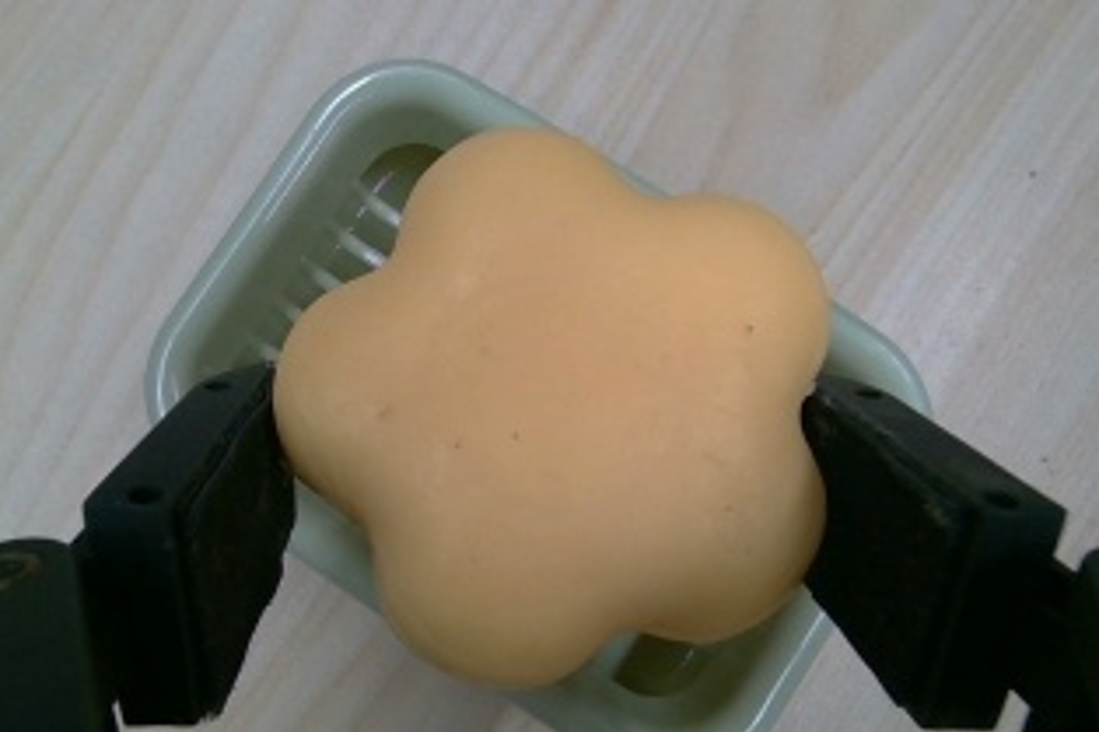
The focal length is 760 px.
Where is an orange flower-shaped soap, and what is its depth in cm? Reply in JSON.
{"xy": [540, 387], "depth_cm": 8.1}
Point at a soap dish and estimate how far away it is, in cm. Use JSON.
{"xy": [670, 726], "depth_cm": 12.5}
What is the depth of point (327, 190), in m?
0.14
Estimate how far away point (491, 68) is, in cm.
16.7
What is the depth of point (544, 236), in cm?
8.4
